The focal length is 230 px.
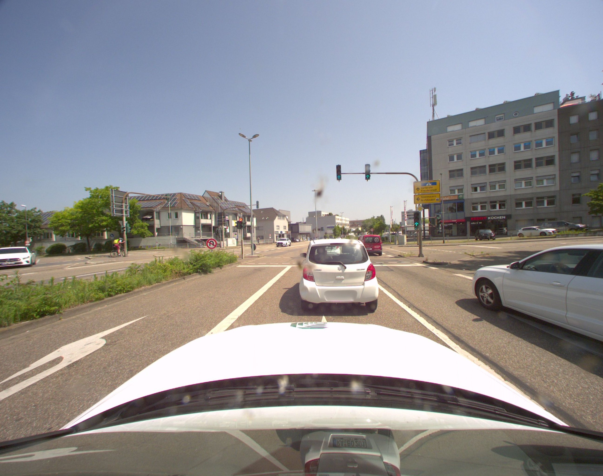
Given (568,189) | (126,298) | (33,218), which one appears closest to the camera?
(126,298)

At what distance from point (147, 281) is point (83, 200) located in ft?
149

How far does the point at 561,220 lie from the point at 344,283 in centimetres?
4402

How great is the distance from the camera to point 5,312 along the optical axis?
386 centimetres

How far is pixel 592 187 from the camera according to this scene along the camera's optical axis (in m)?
34.1

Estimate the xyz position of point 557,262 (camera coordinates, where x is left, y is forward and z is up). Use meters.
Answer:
(-4.17, 3.74, -0.43)

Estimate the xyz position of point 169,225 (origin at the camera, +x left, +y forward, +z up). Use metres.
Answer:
(27.25, 45.10, 2.23)

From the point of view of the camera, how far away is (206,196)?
174 feet

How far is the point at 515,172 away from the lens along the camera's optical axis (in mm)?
38214

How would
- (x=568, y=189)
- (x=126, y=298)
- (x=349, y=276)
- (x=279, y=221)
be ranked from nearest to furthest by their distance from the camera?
(x=349, y=276) < (x=126, y=298) < (x=568, y=189) < (x=279, y=221)

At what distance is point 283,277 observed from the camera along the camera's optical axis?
349 inches

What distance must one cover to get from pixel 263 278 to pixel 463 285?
683 cm

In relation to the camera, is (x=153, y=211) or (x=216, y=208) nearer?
(x=153, y=211)

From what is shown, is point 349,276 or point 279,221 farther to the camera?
point 279,221

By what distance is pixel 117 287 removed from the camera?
592cm

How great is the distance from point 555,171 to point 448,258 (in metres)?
38.7

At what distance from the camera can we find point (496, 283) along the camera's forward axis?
4429mm

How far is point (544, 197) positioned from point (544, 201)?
0.67 m

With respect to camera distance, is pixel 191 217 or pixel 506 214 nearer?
pixel 506 214

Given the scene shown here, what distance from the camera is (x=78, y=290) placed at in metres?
4.91

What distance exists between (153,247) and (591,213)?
68.1 m

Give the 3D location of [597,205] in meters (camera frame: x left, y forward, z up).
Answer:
(-40.21, 31.03, 4.24)

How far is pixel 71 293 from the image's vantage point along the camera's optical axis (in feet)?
15.7
